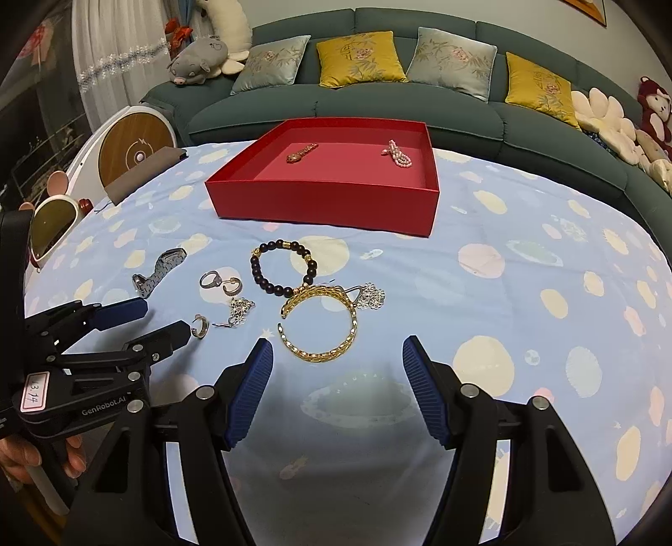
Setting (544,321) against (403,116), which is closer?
(544,321)

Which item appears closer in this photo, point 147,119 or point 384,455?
point 384,455

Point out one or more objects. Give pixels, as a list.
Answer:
- gold bangle (321, 324)
- round mirror (51, 229)

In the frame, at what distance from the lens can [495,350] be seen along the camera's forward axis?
0.153 m

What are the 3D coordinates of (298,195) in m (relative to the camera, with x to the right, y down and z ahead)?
(-0.035, -0.071, 0.233)

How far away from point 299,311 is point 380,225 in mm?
111

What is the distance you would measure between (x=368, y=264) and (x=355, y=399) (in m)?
0.112

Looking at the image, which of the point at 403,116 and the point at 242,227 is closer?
the point at 242,227

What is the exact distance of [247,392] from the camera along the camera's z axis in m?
0.083

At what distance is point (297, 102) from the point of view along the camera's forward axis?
2.833 feet

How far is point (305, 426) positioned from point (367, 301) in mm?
100

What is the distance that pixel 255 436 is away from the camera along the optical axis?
0.424 feet

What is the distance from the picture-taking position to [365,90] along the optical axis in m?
0.849

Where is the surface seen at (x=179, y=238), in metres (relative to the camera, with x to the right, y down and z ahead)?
(-0.186, -0.040, 0.265)

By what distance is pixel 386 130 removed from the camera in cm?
37.3

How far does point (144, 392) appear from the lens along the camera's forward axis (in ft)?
0.290

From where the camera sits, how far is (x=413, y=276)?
8.08 inches

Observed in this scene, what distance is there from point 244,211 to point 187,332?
0.505 ft
